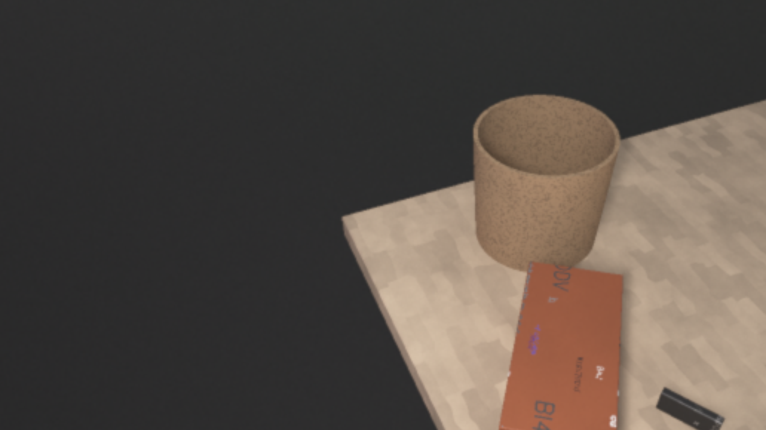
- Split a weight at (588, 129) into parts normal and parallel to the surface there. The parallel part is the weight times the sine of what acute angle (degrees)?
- About 88 deg
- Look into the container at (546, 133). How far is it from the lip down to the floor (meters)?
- About 0.11 m
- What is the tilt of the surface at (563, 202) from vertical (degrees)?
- About 2 deg
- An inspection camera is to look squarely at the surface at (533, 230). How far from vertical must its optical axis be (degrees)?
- About 87 deg
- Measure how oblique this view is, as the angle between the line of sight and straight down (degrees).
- About 49 deg
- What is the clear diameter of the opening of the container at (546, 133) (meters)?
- About 0.13 m
